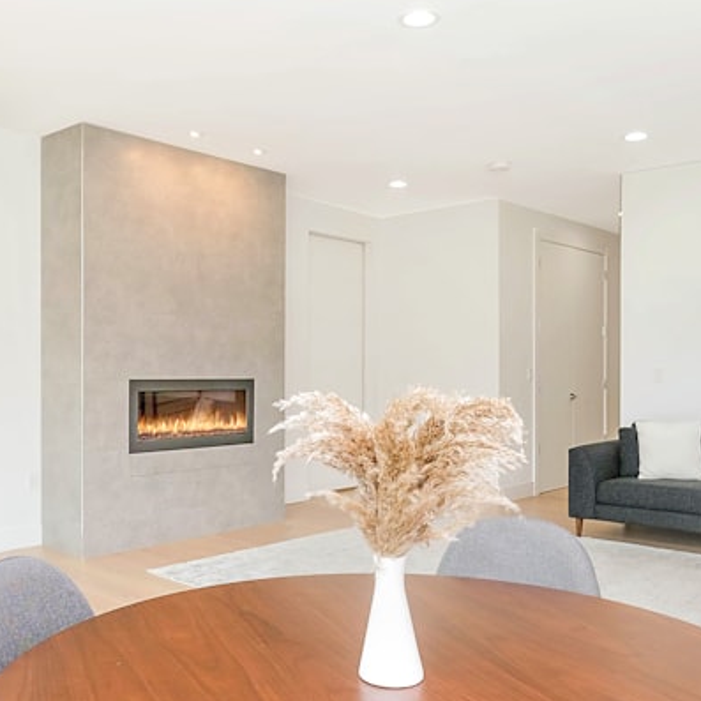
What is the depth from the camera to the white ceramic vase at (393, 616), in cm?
117.2
